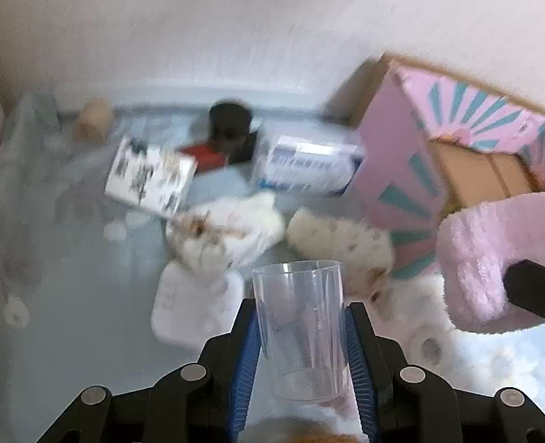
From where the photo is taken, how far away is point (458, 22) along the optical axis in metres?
0.250

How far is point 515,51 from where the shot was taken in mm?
271

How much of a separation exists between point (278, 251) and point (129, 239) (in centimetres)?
11.9

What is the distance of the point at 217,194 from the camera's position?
28.1 cm

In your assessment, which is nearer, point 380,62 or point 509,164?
point 380,62

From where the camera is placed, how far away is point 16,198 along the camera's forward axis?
0.748ft

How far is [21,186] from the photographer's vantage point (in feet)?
0.775

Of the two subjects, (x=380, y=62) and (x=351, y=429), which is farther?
(x=380, y=62)

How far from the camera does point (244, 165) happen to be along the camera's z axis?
0.990 ft

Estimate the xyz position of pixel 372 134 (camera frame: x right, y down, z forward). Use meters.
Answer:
(0.096, -0.086, 0.313)

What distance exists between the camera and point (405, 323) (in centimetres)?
25.3

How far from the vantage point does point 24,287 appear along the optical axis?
20.7cm

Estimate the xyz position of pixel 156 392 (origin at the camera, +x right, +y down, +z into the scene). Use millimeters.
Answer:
(-29, 41, 72)

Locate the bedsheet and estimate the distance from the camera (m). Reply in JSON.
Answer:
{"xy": [46, 306], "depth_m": 0.206}

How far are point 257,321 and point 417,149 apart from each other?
0.202 metres

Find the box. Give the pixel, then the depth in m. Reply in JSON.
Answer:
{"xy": [412, 164], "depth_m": 0.254}

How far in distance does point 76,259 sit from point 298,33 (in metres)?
0.263

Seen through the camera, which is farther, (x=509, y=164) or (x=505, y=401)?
(x=509, y=164)

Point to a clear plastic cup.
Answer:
(300, 328)

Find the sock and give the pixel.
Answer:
[476, 260]

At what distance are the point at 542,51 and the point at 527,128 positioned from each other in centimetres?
13.1
